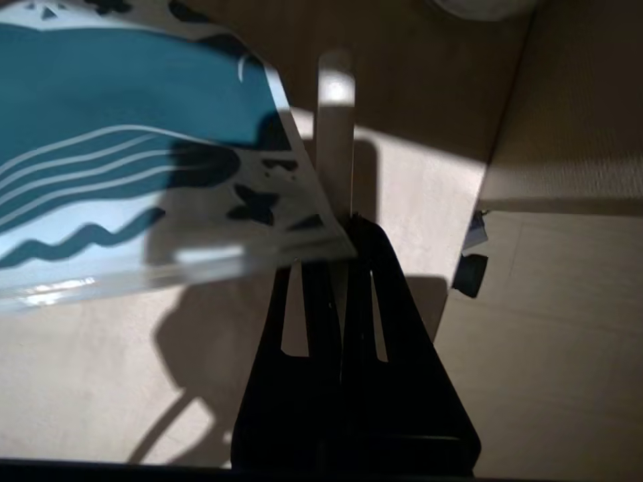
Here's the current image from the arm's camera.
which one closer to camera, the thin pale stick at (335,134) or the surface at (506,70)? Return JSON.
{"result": "thin pale stick at (335,134)"}
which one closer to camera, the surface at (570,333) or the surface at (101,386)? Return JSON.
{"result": "surface at (101,386)"}
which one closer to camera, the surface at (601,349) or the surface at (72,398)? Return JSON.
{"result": "surface at (72,398)"}
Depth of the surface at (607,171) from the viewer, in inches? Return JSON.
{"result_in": 4.8}
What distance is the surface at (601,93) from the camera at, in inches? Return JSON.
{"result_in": 5.1}
